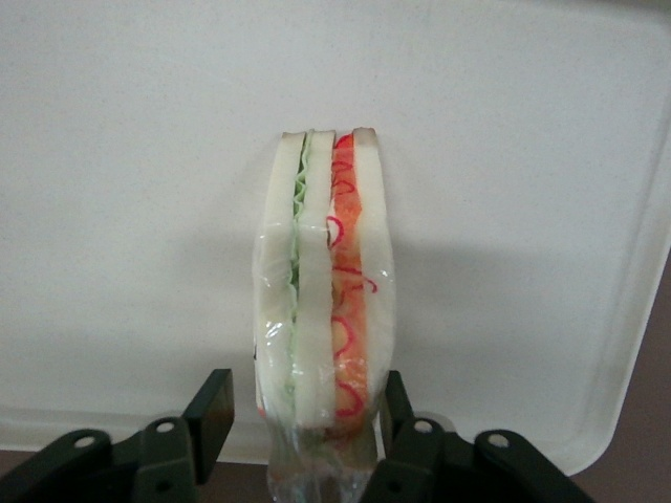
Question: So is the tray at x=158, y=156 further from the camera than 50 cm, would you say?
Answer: No

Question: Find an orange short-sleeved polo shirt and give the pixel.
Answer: I can't spot any orange short-sleeved polo shirt.

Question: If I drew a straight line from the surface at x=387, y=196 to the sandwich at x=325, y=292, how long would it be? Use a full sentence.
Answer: Measured point to point, the surface at x=387, y=196 and the sandwich at x=325, y=292 are 8.2 cm apart.

